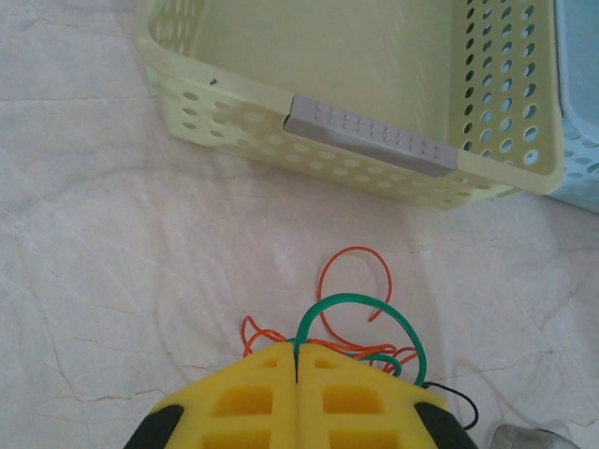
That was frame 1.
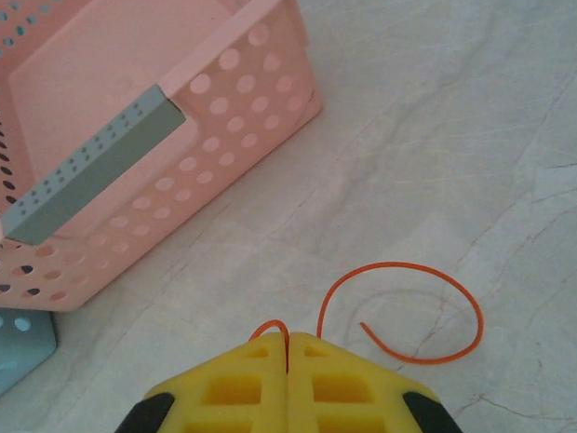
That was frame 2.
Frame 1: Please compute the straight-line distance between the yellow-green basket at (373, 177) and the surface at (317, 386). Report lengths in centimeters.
15.9
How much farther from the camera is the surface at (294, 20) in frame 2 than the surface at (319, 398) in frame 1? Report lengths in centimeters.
7.6
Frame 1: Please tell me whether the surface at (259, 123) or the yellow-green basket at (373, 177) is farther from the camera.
yellow-green basket at (373, 177)
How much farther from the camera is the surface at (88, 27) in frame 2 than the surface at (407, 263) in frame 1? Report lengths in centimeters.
7.5
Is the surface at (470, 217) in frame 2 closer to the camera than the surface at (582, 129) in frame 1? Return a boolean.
True
